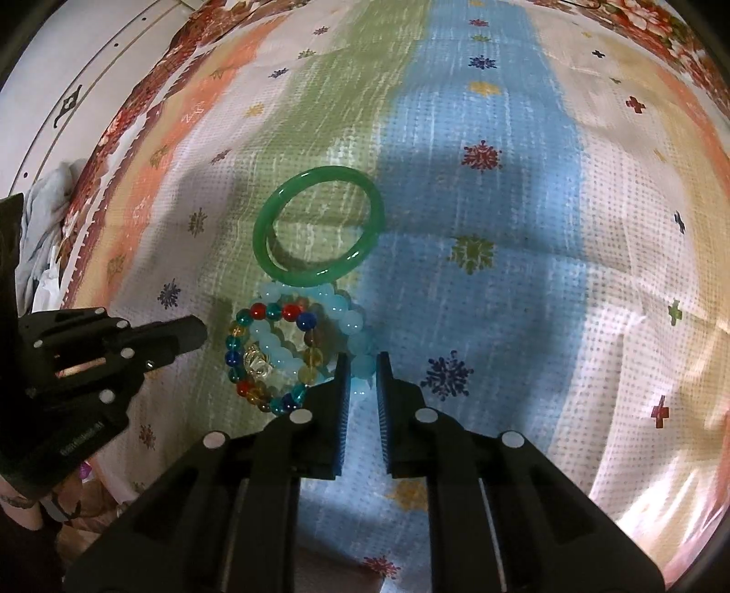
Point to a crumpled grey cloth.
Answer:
(45,214)

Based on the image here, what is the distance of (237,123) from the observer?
197 millimetres

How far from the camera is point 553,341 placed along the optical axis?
4.07 inches

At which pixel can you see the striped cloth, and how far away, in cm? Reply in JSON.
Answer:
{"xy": [524, 274], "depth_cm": 11.3}

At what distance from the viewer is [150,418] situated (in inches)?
6.01

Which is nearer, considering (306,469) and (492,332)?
(306,469)

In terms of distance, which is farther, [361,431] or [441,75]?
[441,75]

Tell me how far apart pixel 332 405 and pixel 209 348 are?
0.358 feet

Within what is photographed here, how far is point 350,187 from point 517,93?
136 mm

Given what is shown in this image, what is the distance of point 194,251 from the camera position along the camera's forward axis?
6.80 inches

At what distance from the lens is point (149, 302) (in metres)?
0.174

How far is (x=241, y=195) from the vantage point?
17.0 cm

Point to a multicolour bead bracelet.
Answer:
[262,315]

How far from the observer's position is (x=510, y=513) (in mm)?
43

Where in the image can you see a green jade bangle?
(318, 225)

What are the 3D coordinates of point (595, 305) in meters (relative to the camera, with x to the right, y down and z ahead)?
(0.109, 0.005, 0.099)

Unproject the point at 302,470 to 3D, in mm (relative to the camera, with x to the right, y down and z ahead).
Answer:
(-17, 46, 62)

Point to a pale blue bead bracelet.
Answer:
(347, 319)

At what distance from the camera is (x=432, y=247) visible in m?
0.128

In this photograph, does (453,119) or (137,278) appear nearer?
(453,119)

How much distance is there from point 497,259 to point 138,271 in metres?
0.272
